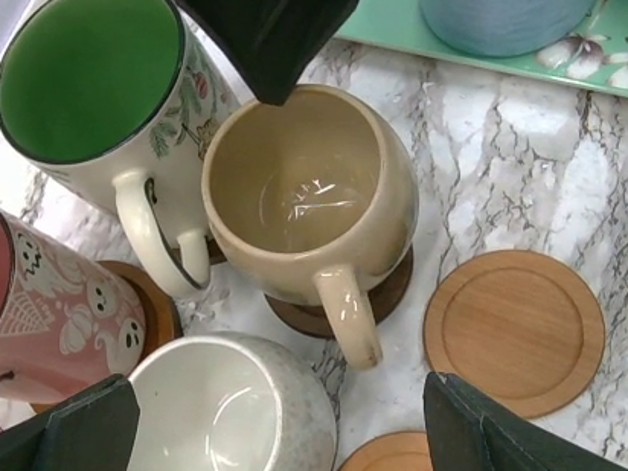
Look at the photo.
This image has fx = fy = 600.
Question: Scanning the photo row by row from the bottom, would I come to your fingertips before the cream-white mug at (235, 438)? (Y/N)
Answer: N.

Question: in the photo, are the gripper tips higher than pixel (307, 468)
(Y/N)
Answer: Y.

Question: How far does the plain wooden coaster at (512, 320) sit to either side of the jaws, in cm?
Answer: Around 11.5 centimeters to the right.

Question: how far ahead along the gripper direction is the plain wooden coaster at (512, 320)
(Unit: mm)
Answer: The plain wooden coaster at (512, 320) is 114 millimeters ahead.

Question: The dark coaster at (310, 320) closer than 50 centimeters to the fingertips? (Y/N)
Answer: Y

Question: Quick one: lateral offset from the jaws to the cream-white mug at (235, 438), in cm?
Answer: 3.1 centimeters to the left, roughly.

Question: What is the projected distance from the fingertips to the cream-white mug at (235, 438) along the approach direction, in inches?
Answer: Approximately 3.0 inches.

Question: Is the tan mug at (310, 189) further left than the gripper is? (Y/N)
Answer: N

